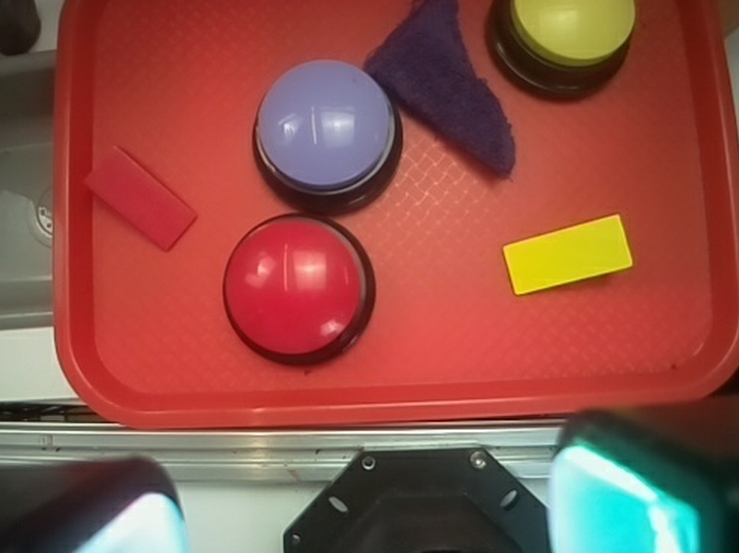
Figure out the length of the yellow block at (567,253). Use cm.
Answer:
6.9 cm
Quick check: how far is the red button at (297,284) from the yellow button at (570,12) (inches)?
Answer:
8.5 in
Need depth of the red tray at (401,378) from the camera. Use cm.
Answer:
29.4 cm
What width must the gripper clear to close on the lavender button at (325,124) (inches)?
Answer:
2.9 in
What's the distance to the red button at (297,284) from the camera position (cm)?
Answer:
26.0 cm
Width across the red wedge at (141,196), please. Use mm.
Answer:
30 mm
